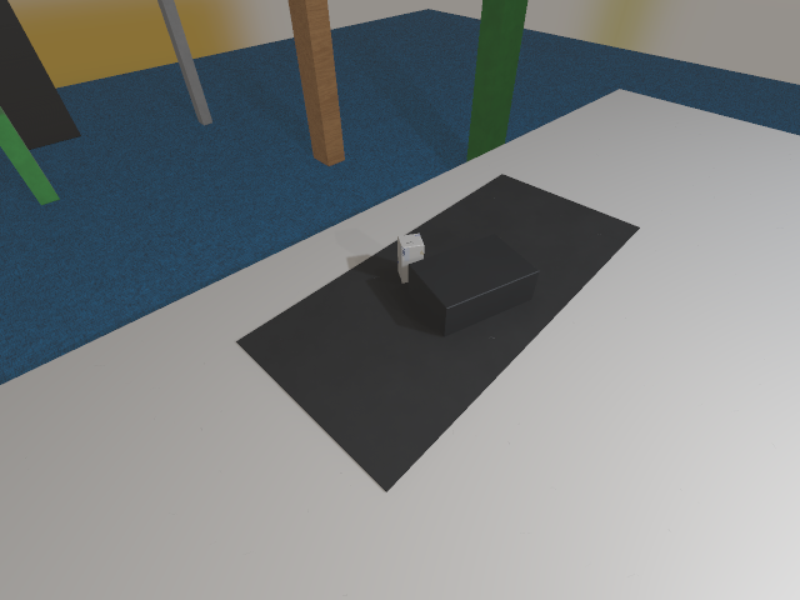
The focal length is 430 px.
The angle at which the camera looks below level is 44°.
